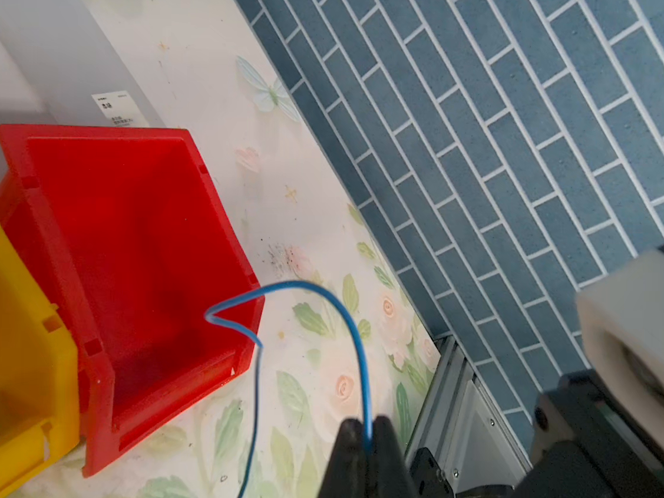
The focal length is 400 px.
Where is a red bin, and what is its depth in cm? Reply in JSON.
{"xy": [105, 204], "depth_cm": 30.5}
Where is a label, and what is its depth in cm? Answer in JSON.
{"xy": [117, 105], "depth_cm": 33.5}
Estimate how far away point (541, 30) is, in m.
0.484
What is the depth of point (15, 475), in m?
0.188
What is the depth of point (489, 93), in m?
0.529
